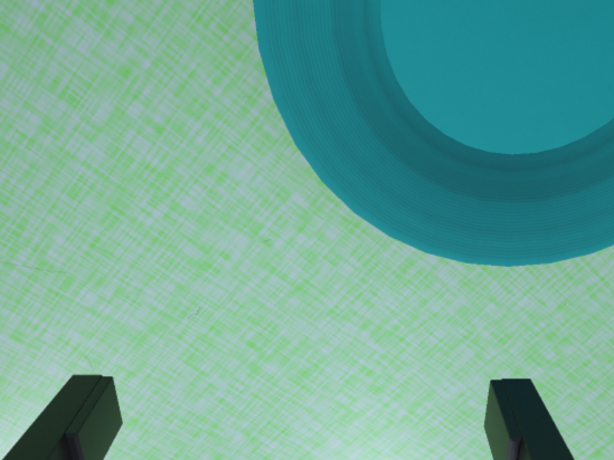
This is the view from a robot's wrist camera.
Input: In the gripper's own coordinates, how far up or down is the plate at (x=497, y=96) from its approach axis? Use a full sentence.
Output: The TCP, moving up or down in the tool frame to center on the plate, needs to go 1.6 in up.
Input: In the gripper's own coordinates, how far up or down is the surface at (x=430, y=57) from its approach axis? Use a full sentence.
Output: The TCP, moving up or down in the tool frame to center on the surface at (x=430, y=57), needs to go 2.1 in up.
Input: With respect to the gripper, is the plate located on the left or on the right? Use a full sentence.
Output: The side of the gripper that the plate is on is the right.
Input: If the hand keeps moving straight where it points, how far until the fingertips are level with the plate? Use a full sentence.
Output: The approach-axis offset between the TCP and the plate is 4.0 in.
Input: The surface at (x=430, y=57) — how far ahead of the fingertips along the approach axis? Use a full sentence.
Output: Measured along the approach axis, the fingertips are short of the surface at (x=430, y=57) by 3.9 in.
